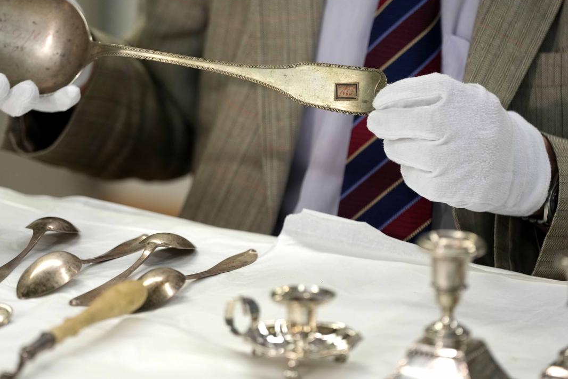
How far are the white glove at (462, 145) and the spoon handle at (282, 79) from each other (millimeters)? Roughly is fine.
133mm.

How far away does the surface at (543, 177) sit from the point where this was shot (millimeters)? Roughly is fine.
755mm.

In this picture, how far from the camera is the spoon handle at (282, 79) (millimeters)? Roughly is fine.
737mm.

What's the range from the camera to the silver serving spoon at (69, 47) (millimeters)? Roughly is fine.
808mm.

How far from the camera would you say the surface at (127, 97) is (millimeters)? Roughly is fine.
1039mm.

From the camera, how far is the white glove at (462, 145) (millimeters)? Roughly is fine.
705mm.

